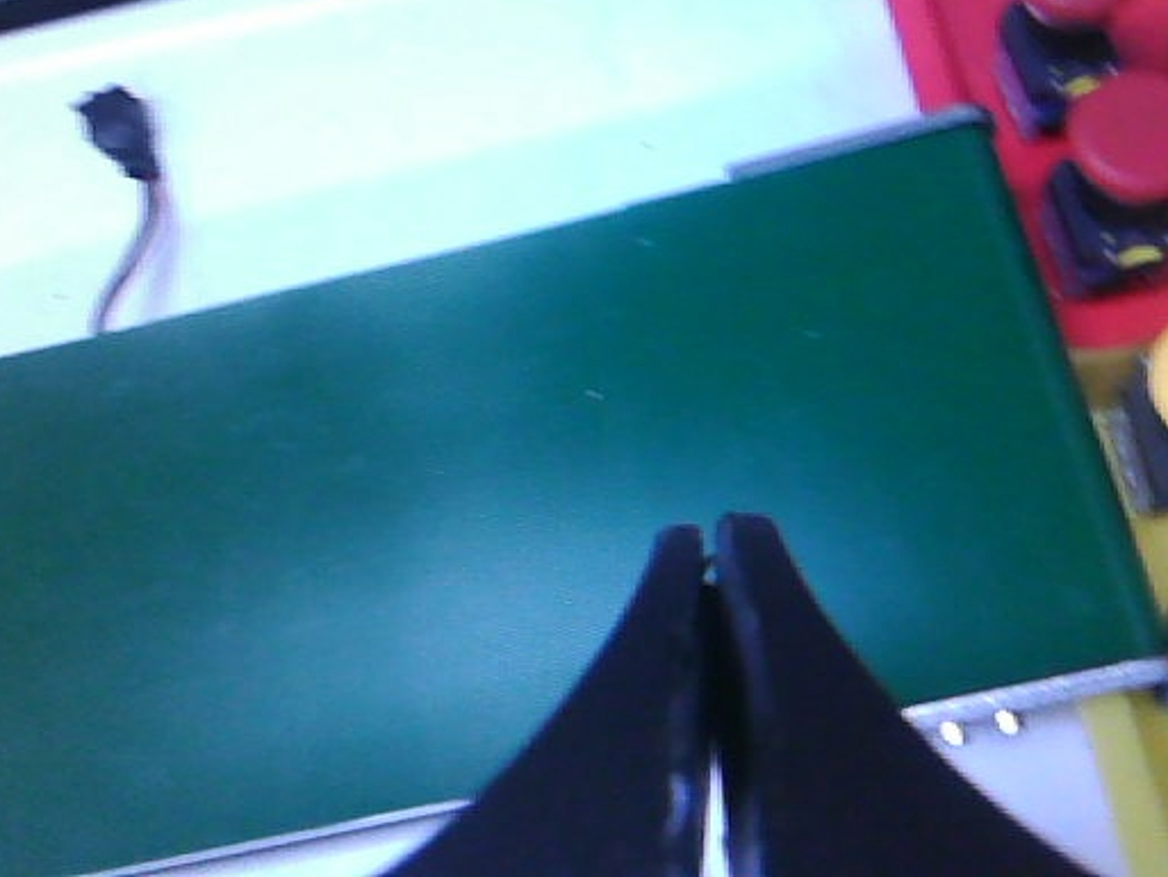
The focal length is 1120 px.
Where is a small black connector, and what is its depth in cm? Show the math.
Position in the image: (117, 119)
Edges: (105, 92), (139, 178)
Size in the image = √((139 − 105)² + (178 − 92)²) = 92 px
True size ≈ 3.7 cm
Distance from the camera = focal length × true size ÷ size in the image = 1120 × 3.7 ÷ 92 = 45.0 cm
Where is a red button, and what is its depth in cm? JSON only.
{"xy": [1139, 130], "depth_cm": 30.6}
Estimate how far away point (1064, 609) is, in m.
0.274
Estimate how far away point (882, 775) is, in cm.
7.0
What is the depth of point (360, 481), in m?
0.309
